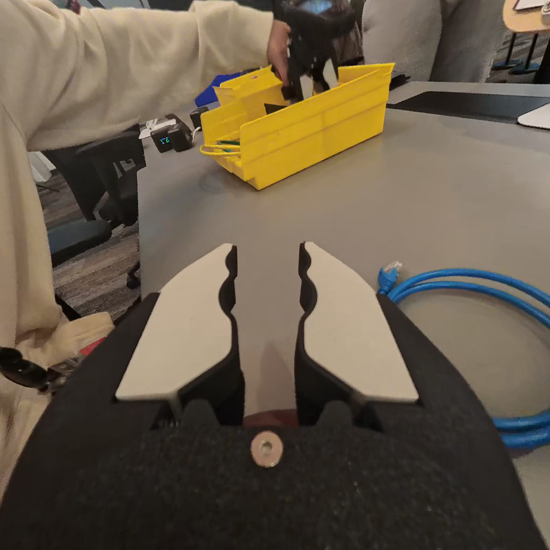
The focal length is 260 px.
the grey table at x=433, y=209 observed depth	29.6 centimeters
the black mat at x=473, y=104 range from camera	48.8 centimeters
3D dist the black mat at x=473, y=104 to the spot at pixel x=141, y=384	67.7 centimeters
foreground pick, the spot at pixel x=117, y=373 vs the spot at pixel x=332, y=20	the spot at pixel x=117, y=373
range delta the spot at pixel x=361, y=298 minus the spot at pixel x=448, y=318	-11.0 centimeters
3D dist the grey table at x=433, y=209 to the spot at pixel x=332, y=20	29.7 centimeters
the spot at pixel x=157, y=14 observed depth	36.6 centimeters
